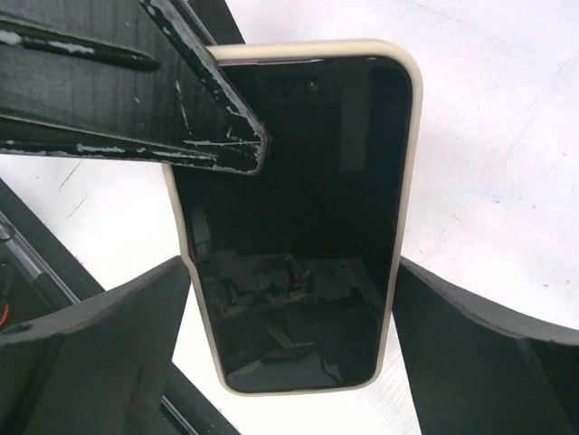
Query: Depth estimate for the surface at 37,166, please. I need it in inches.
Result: About 17.3 inches
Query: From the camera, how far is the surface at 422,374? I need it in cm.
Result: About 10.8 centimeters
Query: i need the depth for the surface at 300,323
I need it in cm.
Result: About 15.1 centimeters
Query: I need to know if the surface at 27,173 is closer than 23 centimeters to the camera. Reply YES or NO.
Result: NO
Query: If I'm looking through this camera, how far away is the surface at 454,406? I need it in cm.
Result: About 8.8 centimeters
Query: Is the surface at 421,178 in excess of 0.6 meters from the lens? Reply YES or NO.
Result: NO
